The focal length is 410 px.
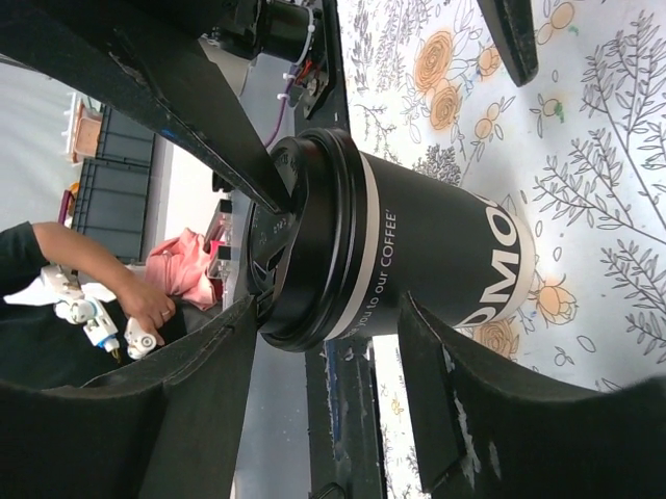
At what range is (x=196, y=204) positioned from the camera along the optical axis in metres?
2.426

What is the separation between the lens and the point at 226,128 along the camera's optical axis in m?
0.141

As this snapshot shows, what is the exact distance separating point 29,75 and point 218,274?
2660mm

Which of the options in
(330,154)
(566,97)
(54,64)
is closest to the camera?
(54,64)

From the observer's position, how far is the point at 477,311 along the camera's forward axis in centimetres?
18.0

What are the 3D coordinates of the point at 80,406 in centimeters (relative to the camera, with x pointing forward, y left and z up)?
(4.5, 2.8, -1.7)

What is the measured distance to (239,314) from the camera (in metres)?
0.123

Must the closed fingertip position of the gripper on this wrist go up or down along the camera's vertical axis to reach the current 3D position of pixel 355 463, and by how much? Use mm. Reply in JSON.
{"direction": "down", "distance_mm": 142}

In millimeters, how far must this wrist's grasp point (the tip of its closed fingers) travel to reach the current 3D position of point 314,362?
264

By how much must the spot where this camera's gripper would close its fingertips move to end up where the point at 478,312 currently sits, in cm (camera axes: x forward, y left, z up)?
(3.2, -6.6, -0.7)

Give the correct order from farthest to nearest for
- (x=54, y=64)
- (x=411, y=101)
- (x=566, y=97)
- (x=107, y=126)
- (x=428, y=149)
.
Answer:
(x=107, y=126) > (x=411, y=101) > (x=428, y=149) > (x=566, y=97) > (x=54, y=64)

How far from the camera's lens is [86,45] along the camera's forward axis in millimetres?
105

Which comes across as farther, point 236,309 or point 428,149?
point 428,149

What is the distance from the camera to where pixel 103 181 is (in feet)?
7.520

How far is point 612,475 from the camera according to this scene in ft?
0.138

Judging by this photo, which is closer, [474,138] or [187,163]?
[474,138]

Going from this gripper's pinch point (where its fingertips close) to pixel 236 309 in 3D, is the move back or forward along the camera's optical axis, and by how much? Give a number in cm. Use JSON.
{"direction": "back", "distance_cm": 1.9}

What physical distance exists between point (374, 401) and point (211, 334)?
22.3 cm

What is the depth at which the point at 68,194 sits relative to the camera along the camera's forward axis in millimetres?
2262

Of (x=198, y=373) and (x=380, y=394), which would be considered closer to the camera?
(x=198, y=373)

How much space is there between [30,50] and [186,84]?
42 mm

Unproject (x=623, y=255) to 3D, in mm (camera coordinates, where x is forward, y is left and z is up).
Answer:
(154, -110, 0)

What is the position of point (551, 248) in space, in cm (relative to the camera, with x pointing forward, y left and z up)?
(18.2, -9.7, 0.2)

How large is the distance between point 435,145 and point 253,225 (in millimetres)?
139

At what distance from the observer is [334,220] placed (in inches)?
5.33

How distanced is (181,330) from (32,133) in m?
2.312

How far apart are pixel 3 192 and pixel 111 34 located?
2893 millimetres
